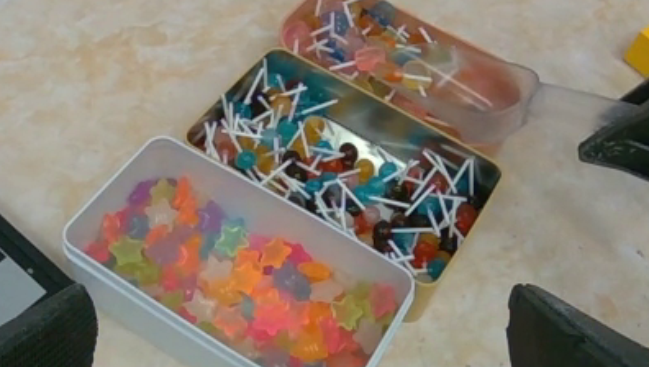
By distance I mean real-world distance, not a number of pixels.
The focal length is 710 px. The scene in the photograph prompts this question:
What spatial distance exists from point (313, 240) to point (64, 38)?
28.2 cm

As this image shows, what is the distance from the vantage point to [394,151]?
1.692 feet

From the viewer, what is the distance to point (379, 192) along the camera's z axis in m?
0.50

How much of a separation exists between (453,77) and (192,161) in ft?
0.71

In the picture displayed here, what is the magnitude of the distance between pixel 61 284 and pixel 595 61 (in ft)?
1.57

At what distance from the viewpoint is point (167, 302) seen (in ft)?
1.38

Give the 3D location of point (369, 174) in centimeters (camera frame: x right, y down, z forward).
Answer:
(3.1, -0.6, 50.8)

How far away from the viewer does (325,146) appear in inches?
20.21

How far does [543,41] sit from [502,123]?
15.1cm

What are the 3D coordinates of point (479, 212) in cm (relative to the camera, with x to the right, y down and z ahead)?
(10.4, 2.0, 48.5)

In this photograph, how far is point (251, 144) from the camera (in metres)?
0.49

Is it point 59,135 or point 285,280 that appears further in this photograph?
point 59,135

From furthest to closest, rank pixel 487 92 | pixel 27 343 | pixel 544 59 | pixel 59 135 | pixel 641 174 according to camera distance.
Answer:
pixel 544 59
pixel 487 92
pixel 59 135
pixel 641 174
pixel 27 343

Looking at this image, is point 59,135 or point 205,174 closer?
point 205,174

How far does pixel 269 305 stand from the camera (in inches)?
17.10

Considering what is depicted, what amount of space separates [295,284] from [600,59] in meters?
0.36

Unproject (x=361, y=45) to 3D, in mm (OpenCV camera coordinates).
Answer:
(28, -106, 551)

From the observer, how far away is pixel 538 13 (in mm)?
659

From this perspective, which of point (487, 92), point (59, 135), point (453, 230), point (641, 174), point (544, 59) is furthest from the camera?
point (544, 59)

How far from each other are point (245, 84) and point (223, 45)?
92 mm

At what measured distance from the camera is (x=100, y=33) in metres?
0.57

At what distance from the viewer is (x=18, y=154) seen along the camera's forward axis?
1.621ft

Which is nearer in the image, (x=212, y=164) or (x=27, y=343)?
(x=27, y=343)
